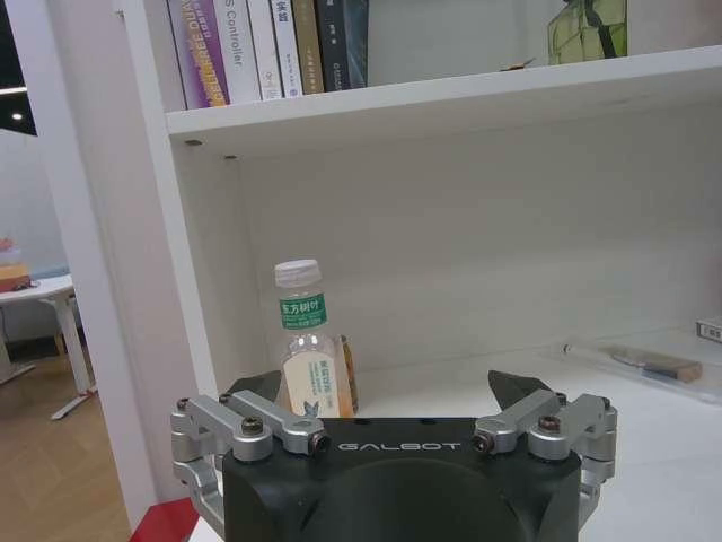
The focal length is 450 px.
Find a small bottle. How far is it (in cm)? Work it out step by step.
Position in the image: (309, 358)
Opposite edges: (285, 341), (331, 337)
Span in pixels = sqrt((331 - 285)^2 + (341 - 337)^2) = 46 px
Real span ≈ 4.1 cm
Depth = focal length * real span / span in pixels = 450 * 4.1 / 46 = 40.1 cm
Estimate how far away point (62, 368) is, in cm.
327.4
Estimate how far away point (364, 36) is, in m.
0.564
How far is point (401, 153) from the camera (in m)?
0.623
